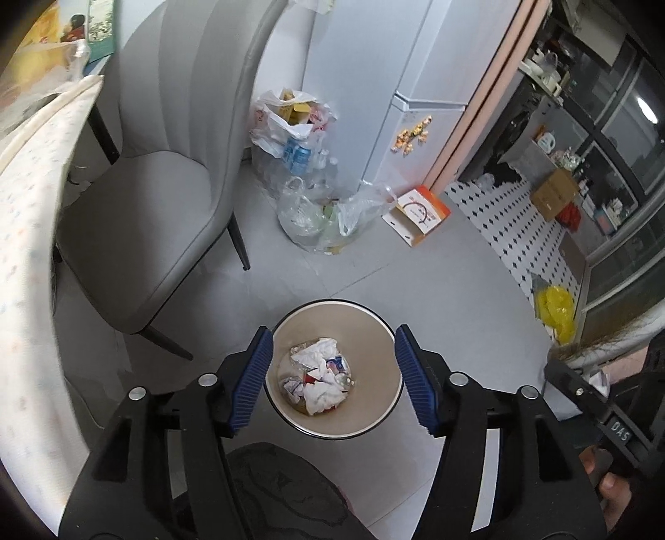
<question>Work out how far the surface at column 233, row 123 is from the surface at column 522, row 268.
A: 311.9cm
B: 160.8cm
C: 82.8cm
D: 42.7cm</question>
<answer>B</answer>
<question>The surface at column 335, row 224 further away than the surface at column 233, row 123?
A: Yes
B: No</question>
<answer>A</answer>
<question>Estimate the distance that separates the surface at column 335, row 224 and the surface at column 427, row 339.
A: 96.0cm
B: 55.1cm</question>
<answer>B</answer>
<question>In this image, which is closer: the surface at column 522, row 268 or the surface at column 142, row 353?
A: the surface at column 522, row 268
B: the surface at column 142, row 353</question>
<answer>B</answer>
<question>How far off is the surface at column 427, row 339 from whoever took this picture?
A: 90.2cm
B: 133.4cm</question>
<answer>A</answer>
<question>Checking: how far is the surface at column 310, row 87 from my camera right now?
A: 45.2cm
B: 87.3cm</question>
<answer>B</answer>
